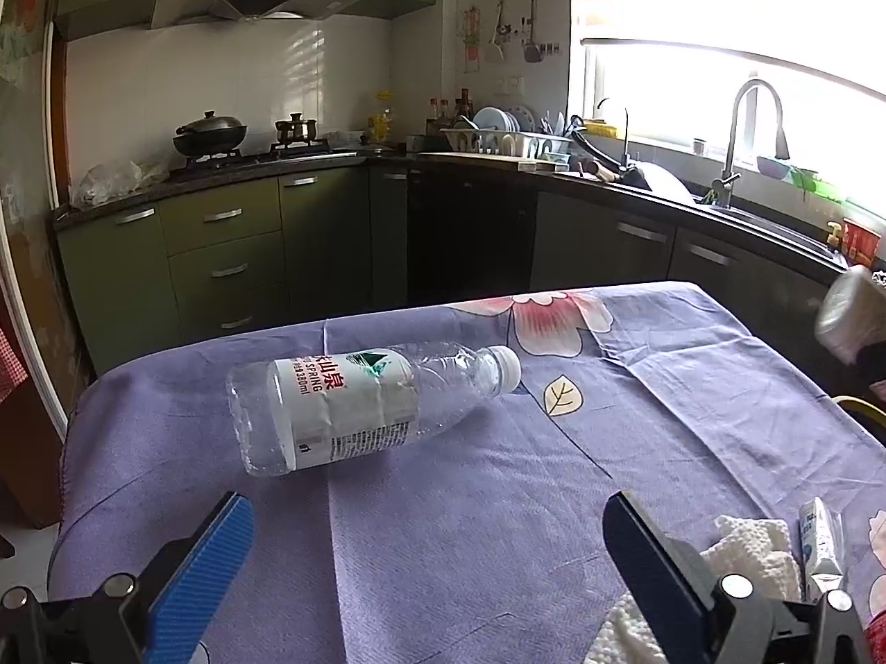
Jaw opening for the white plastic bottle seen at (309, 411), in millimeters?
~52 mm
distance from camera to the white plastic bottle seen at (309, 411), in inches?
~7.7 in
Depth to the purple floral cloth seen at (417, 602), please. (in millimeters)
~169 mm
